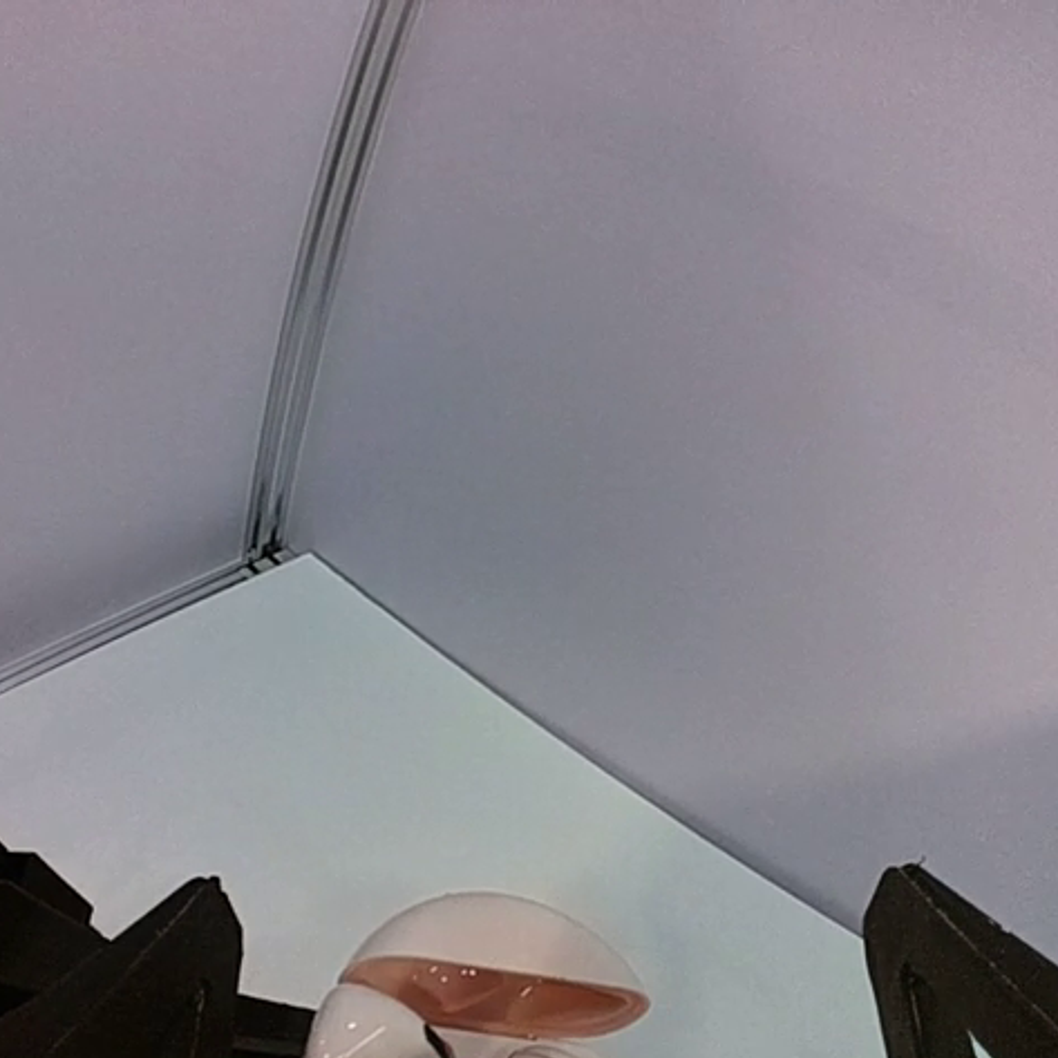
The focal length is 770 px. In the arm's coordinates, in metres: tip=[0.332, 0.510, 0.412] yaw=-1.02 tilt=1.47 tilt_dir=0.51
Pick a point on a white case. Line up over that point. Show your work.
White case: at (493, 936)
Where the gripper would land: (545, 940)
Offset right in the picture ~ -0.008 m
Offset up in the picture ~ -0.001 m
Picture right, in the arm's axes = (cos(yaw), sin(yaw)) = (cos(-1.02), sin(-1.02)) = (0.523, -0.852)
Picture up, in the arm's axes = (-sin(yaw), cos(yaw)) = (0.852, 0.523)
Move = offset right * picture right + offset up * picture up = -0.008 * (0.523, -0.852) + (-0.001) * (0.852, 0.523) = (-0.005, 0.006) m
Goal = tip + move = (0.332, 0.510) + (-0.005, 0.006) = (0.327, 0.516) m
Distance to move = sqrt((-0.005)**2 + 0.006**2) = 0.008 m
Lined up to begin with (within 0.02 m)? 0.008 < 0.02, so yes
